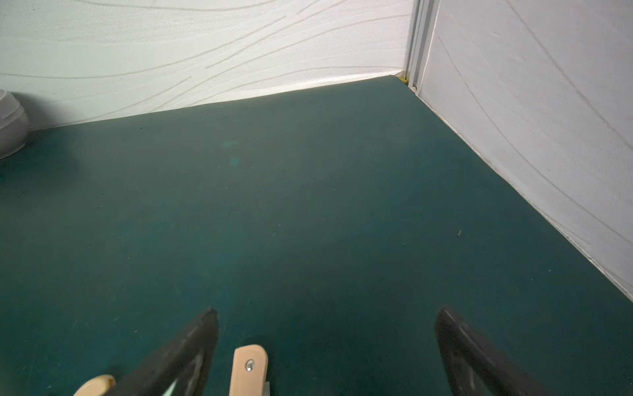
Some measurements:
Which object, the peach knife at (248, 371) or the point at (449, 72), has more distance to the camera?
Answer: The point at (449, 72)
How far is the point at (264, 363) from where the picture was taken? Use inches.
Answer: About 5.8 in
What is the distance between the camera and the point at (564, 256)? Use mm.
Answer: About 193 mm
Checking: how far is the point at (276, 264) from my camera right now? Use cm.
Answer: About 20.0 cm
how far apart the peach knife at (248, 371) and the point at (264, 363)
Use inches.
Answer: About 0.4 in
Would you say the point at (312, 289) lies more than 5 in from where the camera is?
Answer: Yes
